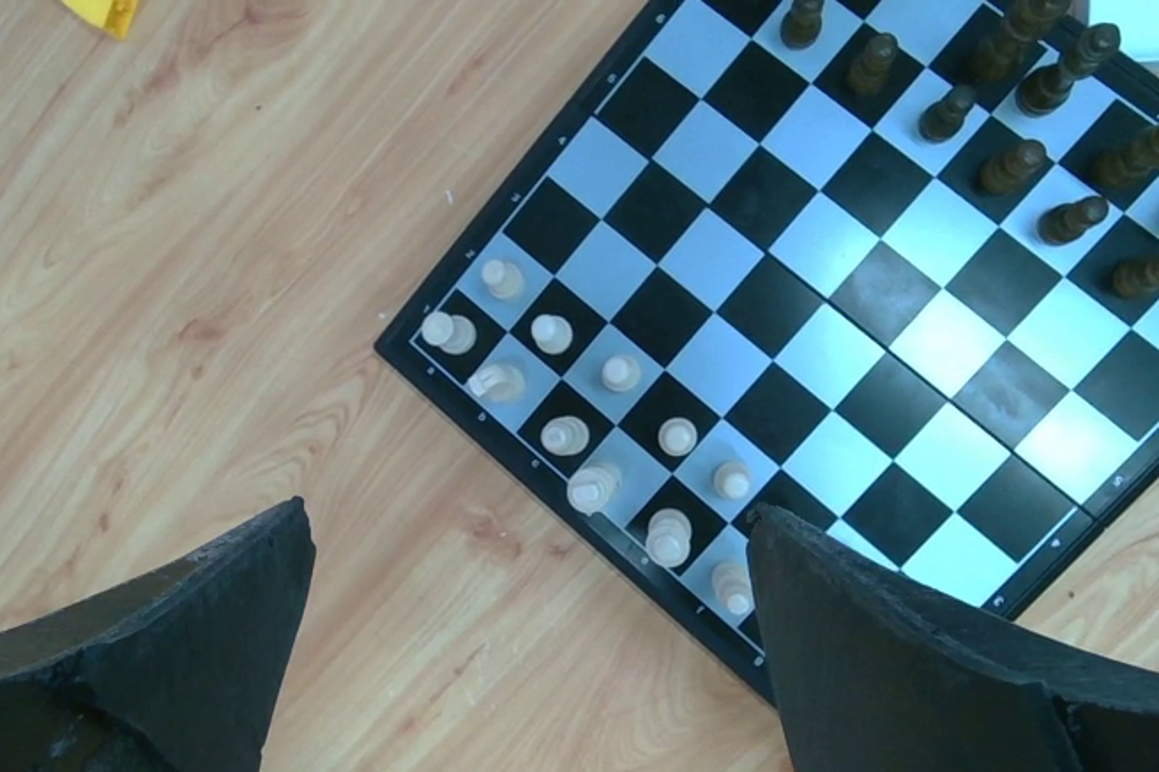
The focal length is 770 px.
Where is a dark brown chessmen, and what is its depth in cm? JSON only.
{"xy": [1124, 166], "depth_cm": 28.1}
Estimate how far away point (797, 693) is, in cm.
12.1
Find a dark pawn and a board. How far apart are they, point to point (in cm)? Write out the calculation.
Dark pawn: pixel (1076, 216), depth: about 27.8 cm
Board: pixel (900, 354), depth: about 30.9 cm
Offset in the image plane: about 7.0 cm
Depth offset = 30.9 - 27.8 = 3.1 cm
Distance = sqrt(offset in the image plane^2 + depth offset^2) = sqrt(7.0^2 + 3.1^2) = 7.7 cm
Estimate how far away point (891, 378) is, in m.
0.31
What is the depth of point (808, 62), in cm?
31.3
